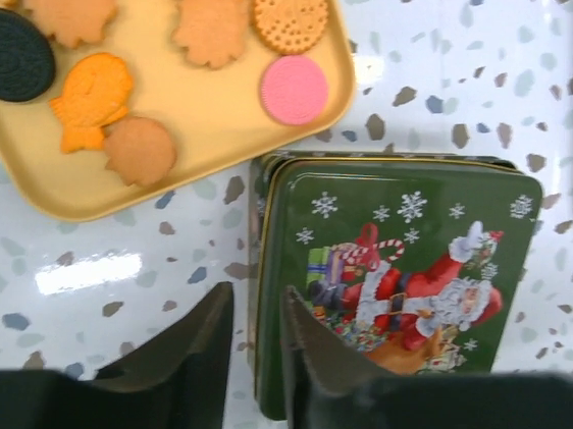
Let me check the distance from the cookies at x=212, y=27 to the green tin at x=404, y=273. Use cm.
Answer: around 18.4 centimeters
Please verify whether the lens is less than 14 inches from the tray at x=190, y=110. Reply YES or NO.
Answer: YES
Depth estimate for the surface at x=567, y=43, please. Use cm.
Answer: around 31.4 centimeters
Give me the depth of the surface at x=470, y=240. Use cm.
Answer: around 23.4 centimeters
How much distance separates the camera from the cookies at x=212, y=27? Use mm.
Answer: around 237 millimeters
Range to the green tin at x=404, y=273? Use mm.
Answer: around 232 millimeters
